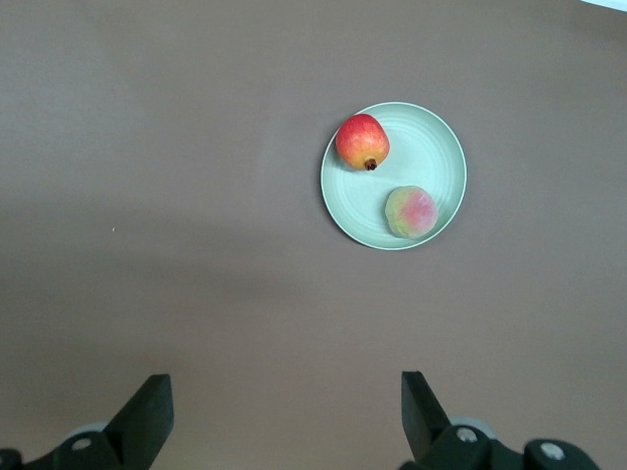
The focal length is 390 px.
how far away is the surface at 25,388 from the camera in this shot 643mm
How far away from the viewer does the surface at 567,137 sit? 616mm
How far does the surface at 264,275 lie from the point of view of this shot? 630mm
